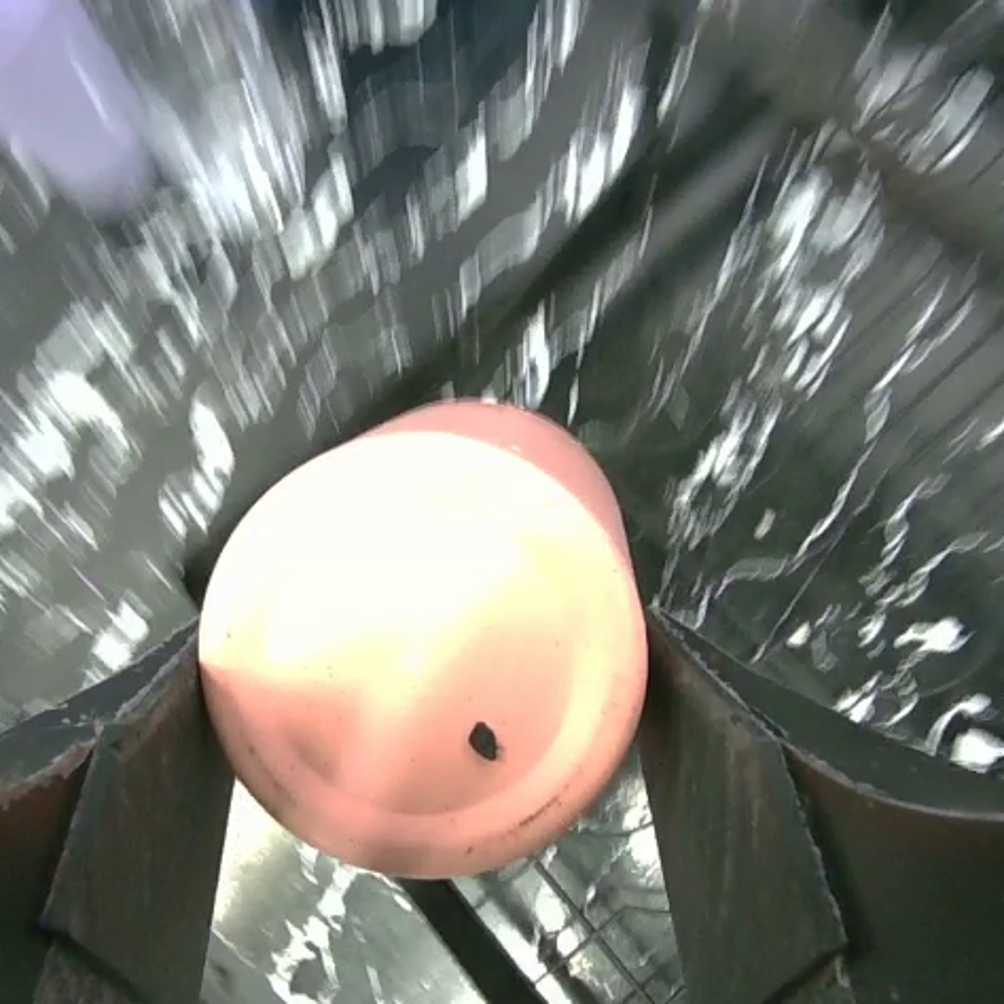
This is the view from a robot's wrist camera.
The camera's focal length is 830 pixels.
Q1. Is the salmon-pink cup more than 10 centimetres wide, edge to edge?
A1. No

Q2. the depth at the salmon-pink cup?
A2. 10.9 centimetres

